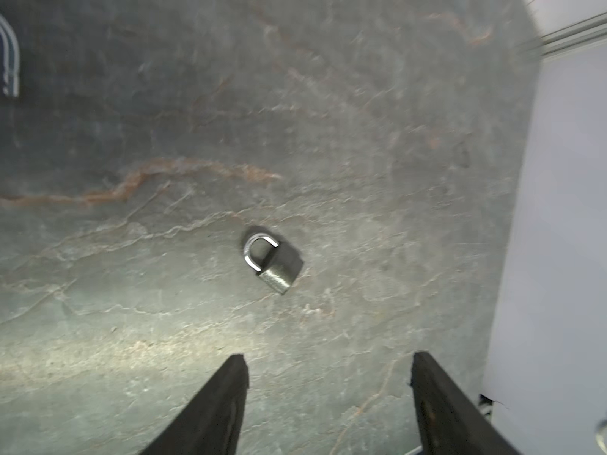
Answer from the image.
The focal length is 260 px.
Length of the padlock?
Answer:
Measured end to end, the padlock is approximately 49 millimeters.
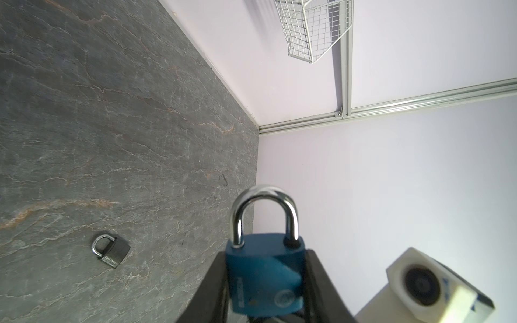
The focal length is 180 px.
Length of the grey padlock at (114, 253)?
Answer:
Measured end to end, the grey padlock at (114, 253) is approximately 48 millimeters.
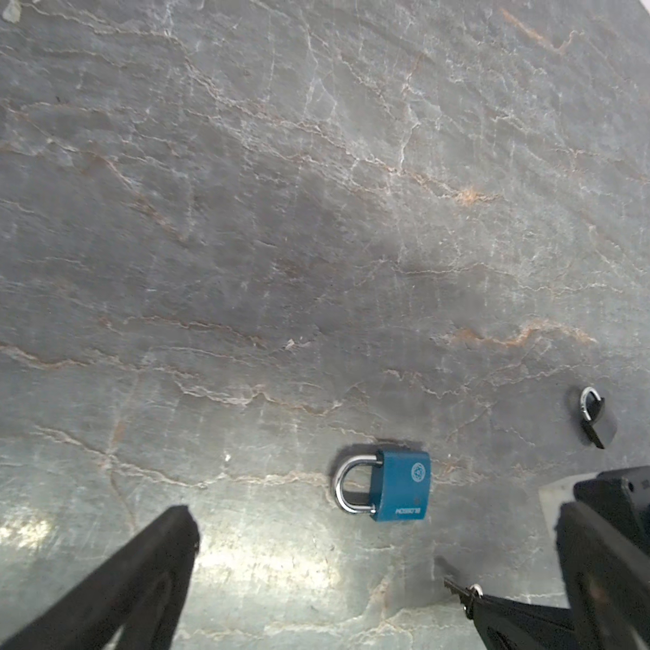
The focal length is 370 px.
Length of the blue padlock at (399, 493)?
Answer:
Measured end to end, the blue padlock at (399, 493) is approximately 59 millimeters.
